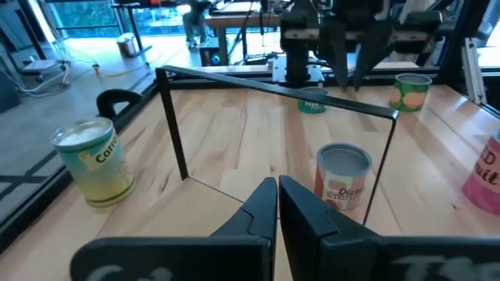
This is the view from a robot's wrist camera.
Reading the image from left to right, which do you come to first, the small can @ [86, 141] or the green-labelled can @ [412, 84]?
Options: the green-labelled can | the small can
the small can
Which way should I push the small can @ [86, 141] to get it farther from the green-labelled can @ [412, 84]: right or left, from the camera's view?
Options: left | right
left
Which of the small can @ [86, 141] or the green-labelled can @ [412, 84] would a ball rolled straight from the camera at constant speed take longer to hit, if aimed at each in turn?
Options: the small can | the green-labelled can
the green-labelled can
